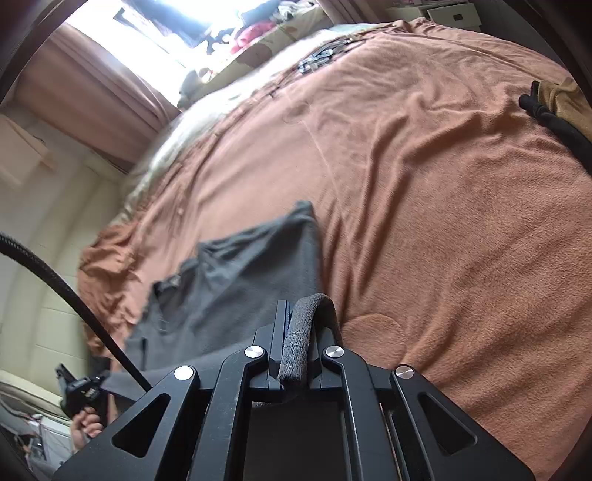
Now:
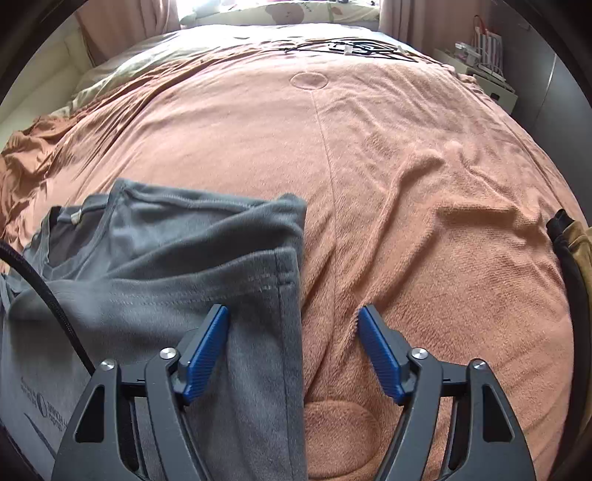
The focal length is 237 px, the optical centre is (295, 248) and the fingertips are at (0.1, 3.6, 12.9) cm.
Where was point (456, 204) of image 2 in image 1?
[418, 145]
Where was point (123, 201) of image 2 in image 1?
[208, 254]
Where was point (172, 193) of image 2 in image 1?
[239, 235]
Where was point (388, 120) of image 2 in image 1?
[358, 111]
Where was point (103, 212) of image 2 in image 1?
[196, 269]
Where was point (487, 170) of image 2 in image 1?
[448, 98]
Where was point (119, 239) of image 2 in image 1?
[214, 278]
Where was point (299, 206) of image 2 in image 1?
[306, 204]
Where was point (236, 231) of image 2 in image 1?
[278, 237]
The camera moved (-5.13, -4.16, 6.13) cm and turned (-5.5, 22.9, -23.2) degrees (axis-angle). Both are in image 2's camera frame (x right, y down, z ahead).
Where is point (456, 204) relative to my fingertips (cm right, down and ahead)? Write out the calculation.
Same point in image 1: (418, 145)
Lens distortion: significant, but it mostly cancels in the depth
With the camera's turn undone = (418, 145) rotated by (5.5, -22.9, 23.2) degrees = (349, 168)
Disparity in x = 349 - 456 = -107 px
Pixels from centre = 349 - 295 = 54 px
Depth = (focal length * move right - pixels from centre * move ahead) / disparity = (237 * (-5.13) - 54 * 6.13) / (-107) = (-1215.81 - 331.02) / (-107) = -1546.83 / (-107) = 14.5 cm
Right of the camera ≈ 12.1 cm
Down from the camera ≈ -3.3 cm
From the fingertips = (right, down, depth) - fingertips = (12.1, -3.3, 14.5) - (0.1, 3.6, 12.9) = (12.0, -6.9, 1.6) cm
Would closing now pinch that exact spot? no
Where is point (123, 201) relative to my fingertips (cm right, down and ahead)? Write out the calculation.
Same point in image 1: (208, 254)
Lens distortion: too large to triangulate
Estimated depth ≈ 17.2 cm
Right of the camera ≈ -15.8 cm
Down from the camera ≈ -4.4 cm
From the fingertips = (right, down, depth) - fingertips = (-15.8, -4.4, 17.2) - (0.1, 3.6, 12.9) = (-15.9, -8.0, 4.3) cm
Would closing now pinch that exact spot? no
